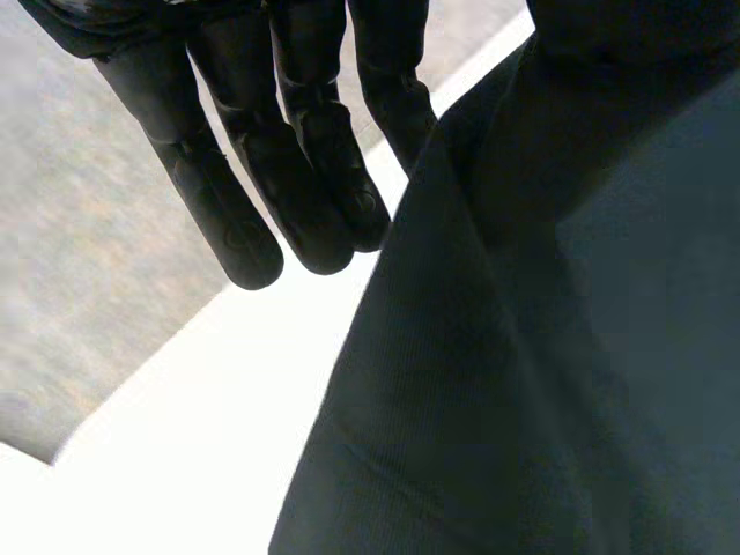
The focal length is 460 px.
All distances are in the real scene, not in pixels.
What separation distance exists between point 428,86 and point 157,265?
49.6 centimetres

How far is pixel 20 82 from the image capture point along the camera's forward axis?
49.2cm

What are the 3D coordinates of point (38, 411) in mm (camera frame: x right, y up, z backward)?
(-437, -170, -590)

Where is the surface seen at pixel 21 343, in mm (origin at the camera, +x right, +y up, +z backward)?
(-436, -78, -560)

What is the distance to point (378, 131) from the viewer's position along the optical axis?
0.713 m

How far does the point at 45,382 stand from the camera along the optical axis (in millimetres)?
585

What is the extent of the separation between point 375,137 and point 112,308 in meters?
0.452

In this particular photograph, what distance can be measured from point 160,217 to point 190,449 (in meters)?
0.313

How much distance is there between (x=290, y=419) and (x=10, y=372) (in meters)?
0.424

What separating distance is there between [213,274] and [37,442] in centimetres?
31.6

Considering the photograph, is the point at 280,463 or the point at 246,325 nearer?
the point at 280,463

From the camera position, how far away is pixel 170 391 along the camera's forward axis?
536 millimetres

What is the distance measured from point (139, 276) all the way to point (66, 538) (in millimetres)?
305

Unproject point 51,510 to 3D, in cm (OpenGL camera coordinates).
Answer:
(-35.6, -25.6, -50.2)

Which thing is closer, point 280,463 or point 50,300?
point 280,463

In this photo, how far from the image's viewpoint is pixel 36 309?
55.8 cm

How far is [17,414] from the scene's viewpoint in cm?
58.0

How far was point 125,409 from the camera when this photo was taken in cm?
57.0

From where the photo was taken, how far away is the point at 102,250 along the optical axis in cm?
57.4

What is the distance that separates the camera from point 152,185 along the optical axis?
22.86 inches
